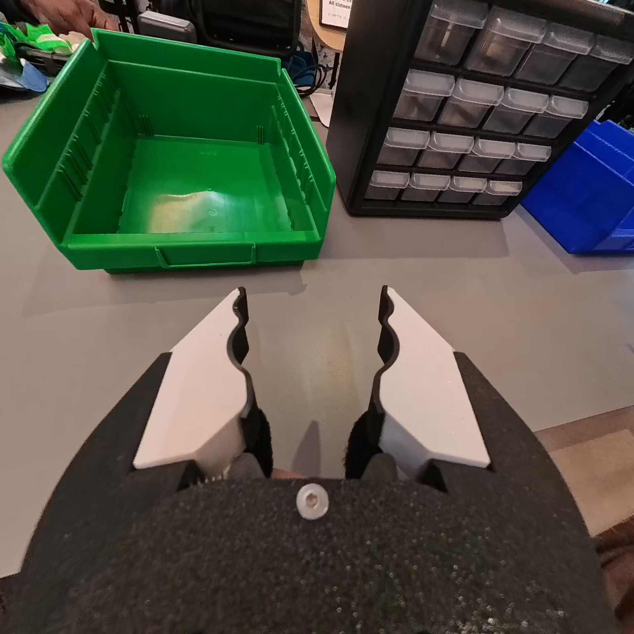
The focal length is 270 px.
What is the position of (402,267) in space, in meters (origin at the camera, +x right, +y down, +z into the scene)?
(0.104, -0.059, 0.323)

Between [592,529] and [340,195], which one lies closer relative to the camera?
[592,529]

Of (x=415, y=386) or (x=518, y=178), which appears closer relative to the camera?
(x=415, y=386)

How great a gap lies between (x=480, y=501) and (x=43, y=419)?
0.249 meters

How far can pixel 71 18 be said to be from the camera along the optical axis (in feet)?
3.036

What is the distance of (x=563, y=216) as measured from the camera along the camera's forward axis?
1.324ft

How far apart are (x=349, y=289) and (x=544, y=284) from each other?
0.274m

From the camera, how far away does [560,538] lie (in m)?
0.049

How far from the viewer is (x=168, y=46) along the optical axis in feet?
1.040

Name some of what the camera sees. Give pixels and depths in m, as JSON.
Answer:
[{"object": "cabinet", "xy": [370, 120], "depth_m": 0.274}, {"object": "table", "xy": [446, 308], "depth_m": 0.298}]

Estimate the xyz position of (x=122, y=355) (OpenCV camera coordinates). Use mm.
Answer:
(-153, 30, 208)

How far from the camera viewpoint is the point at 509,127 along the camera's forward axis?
30.9 cm

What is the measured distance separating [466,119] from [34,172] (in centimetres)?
38.9

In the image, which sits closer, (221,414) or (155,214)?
(221,414)

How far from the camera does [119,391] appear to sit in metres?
0.194

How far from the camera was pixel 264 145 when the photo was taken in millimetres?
420

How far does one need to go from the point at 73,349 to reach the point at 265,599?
24.4 cm

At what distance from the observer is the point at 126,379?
0.652ft
